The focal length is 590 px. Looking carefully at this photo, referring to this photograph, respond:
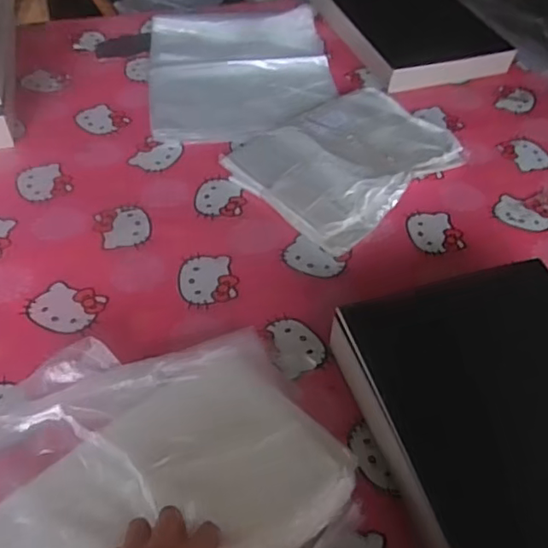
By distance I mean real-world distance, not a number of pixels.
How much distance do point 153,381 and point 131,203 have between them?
1.045 ft

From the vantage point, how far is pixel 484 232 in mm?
828

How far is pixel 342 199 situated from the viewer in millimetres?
847

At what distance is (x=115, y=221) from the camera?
82.6cm

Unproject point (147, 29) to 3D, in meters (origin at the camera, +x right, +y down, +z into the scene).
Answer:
(-0.259, -0.499, 1.197)

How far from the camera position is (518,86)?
3.593 ft

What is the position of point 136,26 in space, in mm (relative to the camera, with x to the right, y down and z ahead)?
(-284, -509, 1209)

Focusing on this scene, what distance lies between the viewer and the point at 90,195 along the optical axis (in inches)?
33.93

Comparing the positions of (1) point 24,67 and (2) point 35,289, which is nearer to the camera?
(2) point 35,289

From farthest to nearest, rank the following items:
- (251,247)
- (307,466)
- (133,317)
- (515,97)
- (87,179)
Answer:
(515,97)
(87,179)
(251,247)
(133,317)
(307,466)

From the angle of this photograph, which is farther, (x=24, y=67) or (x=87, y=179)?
(x=24, y=67)

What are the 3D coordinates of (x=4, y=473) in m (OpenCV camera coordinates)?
(-0.259, 0.191, 0.572)

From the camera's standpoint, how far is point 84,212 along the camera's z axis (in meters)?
0.836

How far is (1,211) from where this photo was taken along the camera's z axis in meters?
0.834

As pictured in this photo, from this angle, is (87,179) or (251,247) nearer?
(251,247)

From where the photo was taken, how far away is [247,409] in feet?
2.031

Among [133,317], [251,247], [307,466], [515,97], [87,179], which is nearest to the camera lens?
[307,466]

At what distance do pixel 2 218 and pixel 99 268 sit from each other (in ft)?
0.571

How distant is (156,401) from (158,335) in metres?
0.104

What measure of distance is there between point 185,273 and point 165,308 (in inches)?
2.40

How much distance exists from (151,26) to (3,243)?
24.84 inches

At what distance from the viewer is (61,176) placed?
0.886 metres

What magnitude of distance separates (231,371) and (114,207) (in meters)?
0.336
